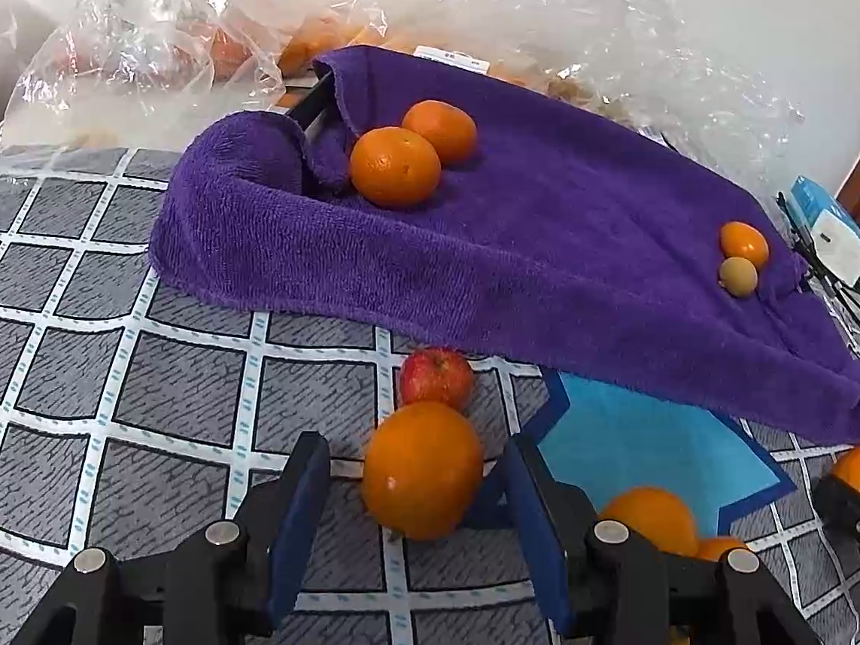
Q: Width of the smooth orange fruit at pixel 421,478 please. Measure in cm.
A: 2.8
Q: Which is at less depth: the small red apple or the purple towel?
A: small red apple
